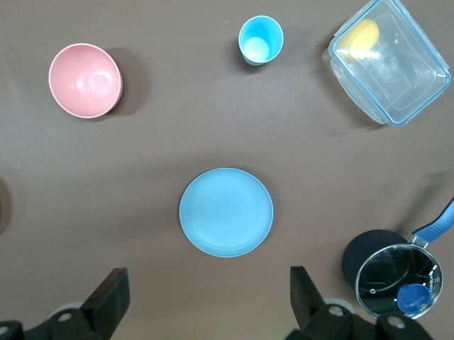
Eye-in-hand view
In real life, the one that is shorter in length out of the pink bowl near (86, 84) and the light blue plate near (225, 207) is the pink bowl.
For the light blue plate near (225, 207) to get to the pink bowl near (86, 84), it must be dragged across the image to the left.
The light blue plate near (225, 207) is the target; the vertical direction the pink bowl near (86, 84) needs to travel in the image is down.
